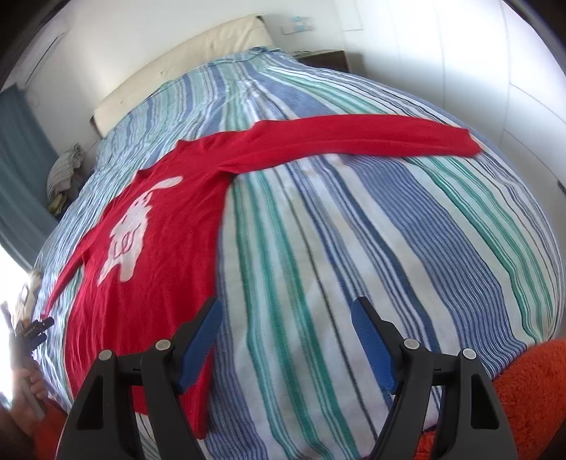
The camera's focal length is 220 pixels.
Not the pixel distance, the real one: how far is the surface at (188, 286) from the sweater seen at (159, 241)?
Approximately 9.5 centimeters.
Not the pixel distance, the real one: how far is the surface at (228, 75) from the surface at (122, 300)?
Approximately 136.1 centimeters.
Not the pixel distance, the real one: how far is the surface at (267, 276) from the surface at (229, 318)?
Approximately 4.6 centimeters.
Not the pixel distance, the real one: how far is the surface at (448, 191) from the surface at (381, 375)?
Approximately 17.2 centimeters.
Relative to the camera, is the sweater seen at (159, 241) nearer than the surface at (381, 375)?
No.
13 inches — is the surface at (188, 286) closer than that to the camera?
Yes.
